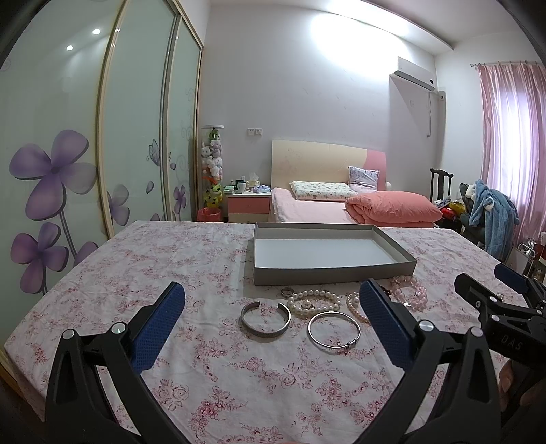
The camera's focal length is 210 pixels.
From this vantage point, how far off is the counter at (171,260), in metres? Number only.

0.39

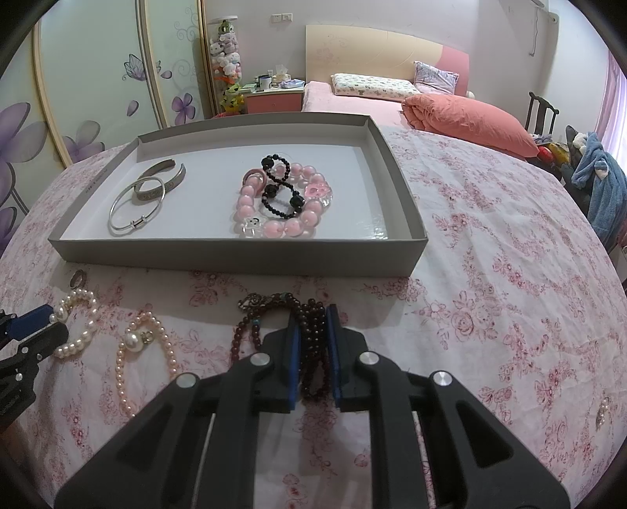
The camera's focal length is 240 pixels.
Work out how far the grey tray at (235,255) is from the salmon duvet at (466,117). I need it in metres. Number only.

1.20

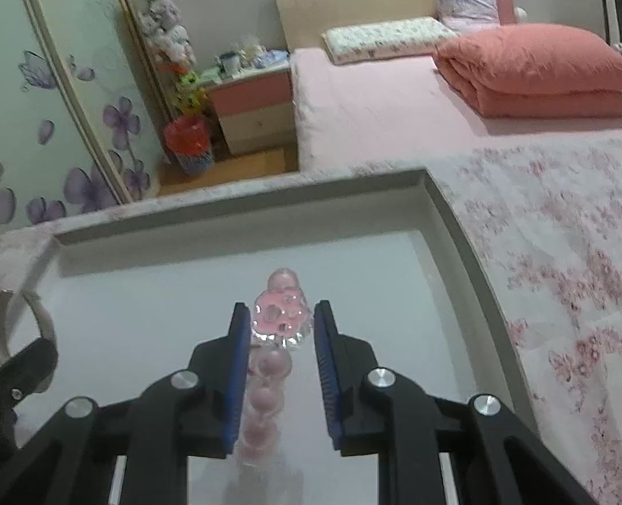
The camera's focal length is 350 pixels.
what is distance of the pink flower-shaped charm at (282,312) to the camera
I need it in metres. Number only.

0.14

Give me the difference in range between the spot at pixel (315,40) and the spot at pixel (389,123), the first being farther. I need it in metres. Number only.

0.75

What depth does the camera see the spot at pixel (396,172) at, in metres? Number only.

0.24

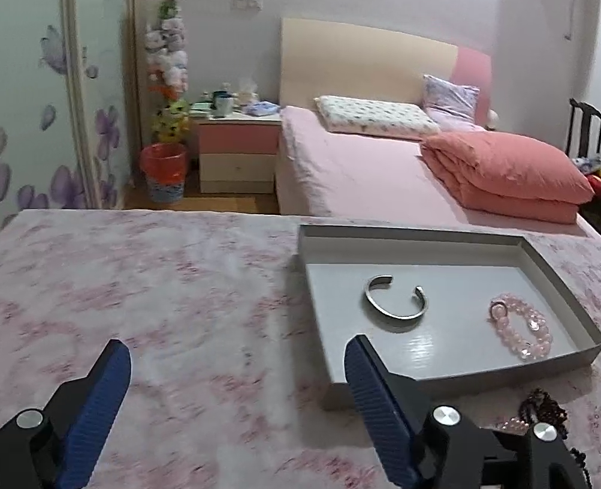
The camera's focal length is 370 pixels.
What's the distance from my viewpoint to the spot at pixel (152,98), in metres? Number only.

1.96

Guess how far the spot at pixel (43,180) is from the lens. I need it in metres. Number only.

1.05

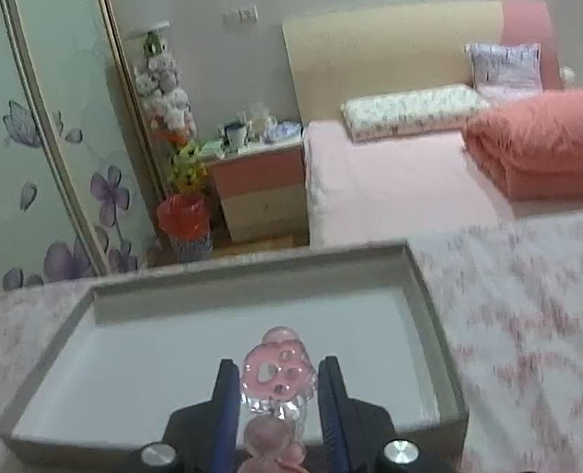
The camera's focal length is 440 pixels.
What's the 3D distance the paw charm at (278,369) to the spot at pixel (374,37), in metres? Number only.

2.21

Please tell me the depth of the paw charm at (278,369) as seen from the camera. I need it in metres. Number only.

0.13

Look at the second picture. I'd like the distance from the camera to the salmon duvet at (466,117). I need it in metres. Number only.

0.81

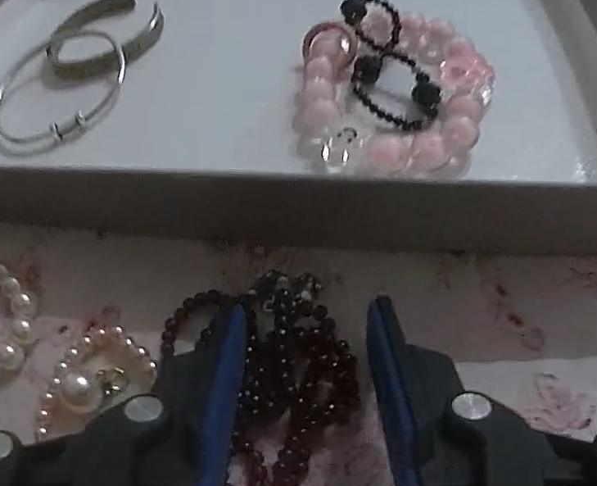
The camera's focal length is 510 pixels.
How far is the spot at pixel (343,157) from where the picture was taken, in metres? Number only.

0.16

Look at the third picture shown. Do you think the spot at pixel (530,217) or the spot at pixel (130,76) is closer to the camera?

spot at pixel (530,217)

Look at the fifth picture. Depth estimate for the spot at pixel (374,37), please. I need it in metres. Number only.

2.02

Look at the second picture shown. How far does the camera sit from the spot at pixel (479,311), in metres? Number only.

0.13

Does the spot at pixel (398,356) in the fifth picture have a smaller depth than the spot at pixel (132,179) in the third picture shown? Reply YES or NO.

YES

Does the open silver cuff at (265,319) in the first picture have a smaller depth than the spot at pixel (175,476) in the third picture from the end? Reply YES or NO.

NO

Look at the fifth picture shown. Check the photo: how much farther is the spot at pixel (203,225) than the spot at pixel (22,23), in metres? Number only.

0.85

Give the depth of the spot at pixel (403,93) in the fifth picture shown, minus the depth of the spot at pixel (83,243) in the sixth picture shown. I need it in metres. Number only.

1.95

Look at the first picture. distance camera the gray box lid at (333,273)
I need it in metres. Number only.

0.34

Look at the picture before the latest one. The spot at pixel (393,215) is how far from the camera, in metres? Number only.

1.20

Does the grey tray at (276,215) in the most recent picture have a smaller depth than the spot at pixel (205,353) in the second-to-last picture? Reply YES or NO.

YES

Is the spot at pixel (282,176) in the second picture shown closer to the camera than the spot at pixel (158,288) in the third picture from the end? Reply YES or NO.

YES

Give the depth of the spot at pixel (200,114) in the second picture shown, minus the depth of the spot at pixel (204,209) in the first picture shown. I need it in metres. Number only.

-0.52

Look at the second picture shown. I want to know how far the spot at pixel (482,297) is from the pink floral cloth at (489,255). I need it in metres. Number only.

0.05

